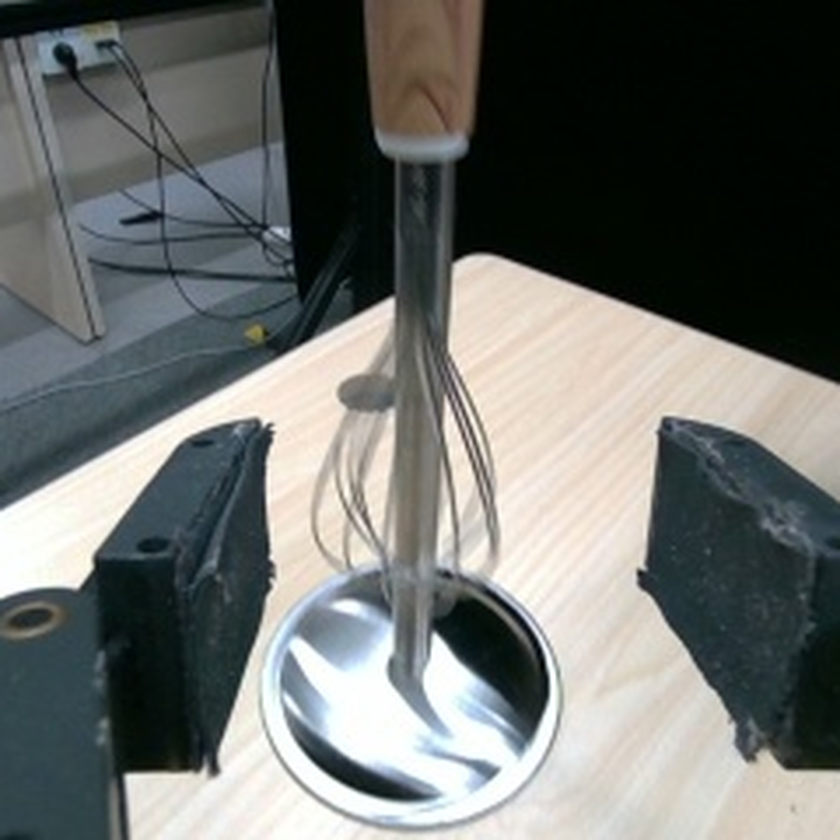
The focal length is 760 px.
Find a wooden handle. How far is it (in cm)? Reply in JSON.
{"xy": [439, 82], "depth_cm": 15.1}
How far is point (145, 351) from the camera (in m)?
1.78
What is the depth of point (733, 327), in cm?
107.4
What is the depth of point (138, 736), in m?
0.07
